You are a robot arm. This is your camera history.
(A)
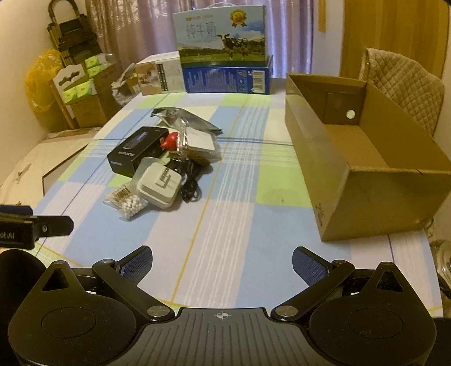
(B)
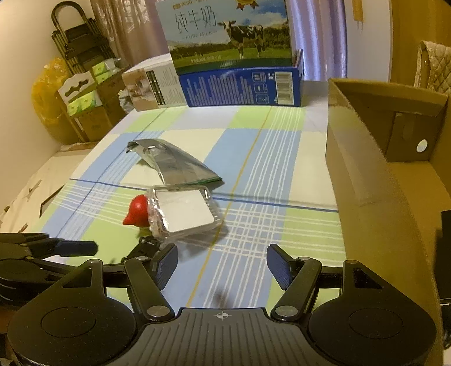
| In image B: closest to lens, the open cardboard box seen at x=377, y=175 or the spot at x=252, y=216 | open cardboard box seen at x=377, y=175 |
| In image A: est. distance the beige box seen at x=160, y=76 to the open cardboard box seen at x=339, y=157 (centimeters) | 67.8 |
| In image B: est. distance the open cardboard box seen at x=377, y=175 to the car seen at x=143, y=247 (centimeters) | 24.0 |
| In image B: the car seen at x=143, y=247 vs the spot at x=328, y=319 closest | spot at x=328, y=319 |
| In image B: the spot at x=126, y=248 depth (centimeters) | 26.0 |
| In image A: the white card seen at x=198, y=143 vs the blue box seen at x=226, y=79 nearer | white card |
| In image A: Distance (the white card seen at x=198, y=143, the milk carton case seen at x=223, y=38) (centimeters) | 38.4 |
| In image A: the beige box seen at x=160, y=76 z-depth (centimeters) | 67.7 |
